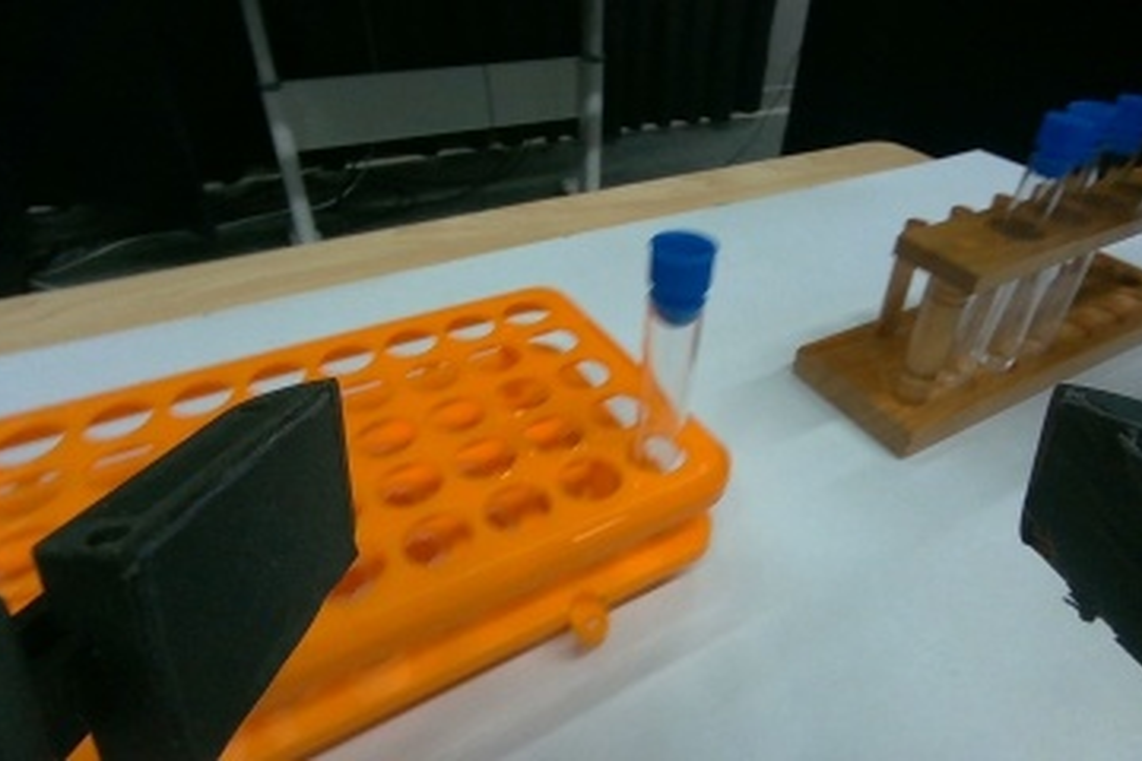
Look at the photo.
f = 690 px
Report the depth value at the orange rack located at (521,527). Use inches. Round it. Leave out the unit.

7

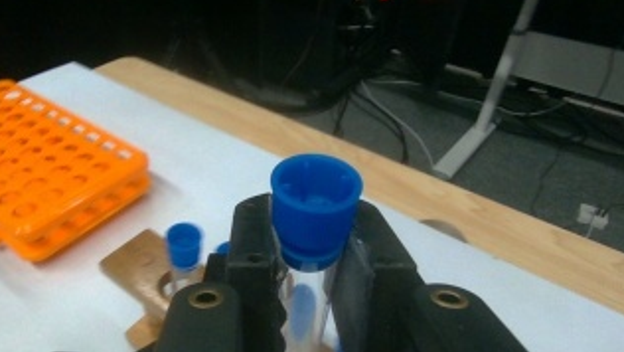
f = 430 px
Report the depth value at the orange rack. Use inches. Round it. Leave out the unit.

14

